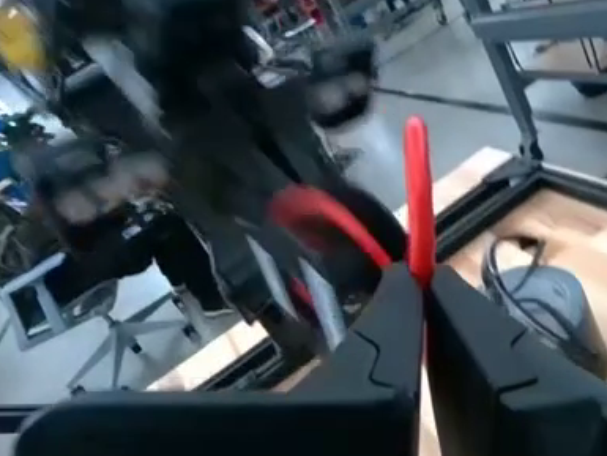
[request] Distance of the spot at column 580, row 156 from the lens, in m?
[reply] The depth is 1.980m.
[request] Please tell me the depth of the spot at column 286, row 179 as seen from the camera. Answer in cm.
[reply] Around 23.5cm.
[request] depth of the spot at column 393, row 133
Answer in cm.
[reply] 339.1cm.
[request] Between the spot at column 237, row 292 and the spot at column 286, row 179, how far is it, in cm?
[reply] My estimate is 33.0cm.
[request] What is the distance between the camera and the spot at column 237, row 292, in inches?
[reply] 21.5in.
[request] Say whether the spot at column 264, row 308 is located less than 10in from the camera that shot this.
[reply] No
